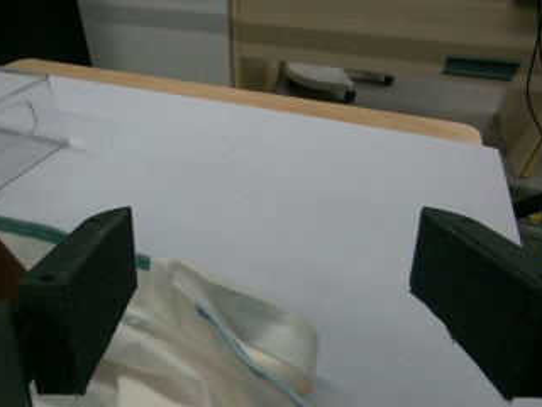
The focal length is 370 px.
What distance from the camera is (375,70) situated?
137.3 centimetres

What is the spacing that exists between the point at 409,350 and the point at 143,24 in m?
1.57

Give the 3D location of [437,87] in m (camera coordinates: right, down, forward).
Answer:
(0.874, -0.612, 2.010)

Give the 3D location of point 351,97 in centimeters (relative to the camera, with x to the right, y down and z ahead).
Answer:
(39.6, -52.7, 186.9)

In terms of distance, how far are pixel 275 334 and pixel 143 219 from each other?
6.81 inches

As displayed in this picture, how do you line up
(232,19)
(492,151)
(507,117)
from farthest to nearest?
(507,117) → (232,19) → (492,151)

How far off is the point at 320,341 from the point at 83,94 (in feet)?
1.53

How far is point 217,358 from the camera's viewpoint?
0.16 m

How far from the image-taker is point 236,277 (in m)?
0.26

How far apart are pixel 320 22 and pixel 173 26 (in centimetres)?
57.2

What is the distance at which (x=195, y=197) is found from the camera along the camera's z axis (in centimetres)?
32.5

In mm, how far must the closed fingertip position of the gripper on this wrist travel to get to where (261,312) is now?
78

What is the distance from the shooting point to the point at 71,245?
0.07m

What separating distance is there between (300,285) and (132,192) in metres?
0.18

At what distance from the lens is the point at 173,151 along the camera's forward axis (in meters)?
0.38

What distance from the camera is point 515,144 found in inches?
56.62

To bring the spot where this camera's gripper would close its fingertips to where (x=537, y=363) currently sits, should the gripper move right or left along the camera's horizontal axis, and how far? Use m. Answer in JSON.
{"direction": "right", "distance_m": 0.048}

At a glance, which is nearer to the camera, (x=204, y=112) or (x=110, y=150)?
(x=110, y=150)

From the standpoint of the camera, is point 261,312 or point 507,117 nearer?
point 261,312

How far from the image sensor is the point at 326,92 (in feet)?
6.25

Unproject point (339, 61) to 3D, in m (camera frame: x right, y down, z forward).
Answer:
(0.252, -0.527, 1.394)

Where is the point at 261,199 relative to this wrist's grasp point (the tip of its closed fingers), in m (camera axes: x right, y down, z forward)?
(-0.009, -0.010, 0.213)

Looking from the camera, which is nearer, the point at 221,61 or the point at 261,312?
the point at 261,312

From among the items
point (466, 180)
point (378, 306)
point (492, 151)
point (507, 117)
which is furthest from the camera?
point (507, 117)

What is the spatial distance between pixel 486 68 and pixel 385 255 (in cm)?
125.4

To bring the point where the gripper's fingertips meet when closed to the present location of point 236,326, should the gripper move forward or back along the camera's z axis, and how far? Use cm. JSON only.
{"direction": "forward", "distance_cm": 5.8}

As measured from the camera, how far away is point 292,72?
188.7 cm
